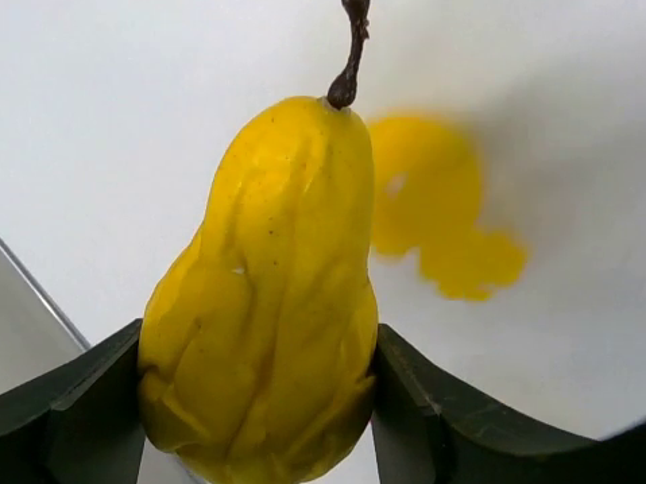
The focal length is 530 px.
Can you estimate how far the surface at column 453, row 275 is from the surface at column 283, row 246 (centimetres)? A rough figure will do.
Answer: Approx. 22 centimetres
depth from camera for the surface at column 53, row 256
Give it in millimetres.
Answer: Approx. 429 millimetres
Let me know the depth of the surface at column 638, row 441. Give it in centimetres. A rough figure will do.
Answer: Approx. 4 centimetres
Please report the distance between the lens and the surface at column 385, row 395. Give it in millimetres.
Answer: Approx. 119 millimetres
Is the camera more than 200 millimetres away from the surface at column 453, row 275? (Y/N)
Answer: Y
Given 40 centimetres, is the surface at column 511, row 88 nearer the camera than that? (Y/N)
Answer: Y
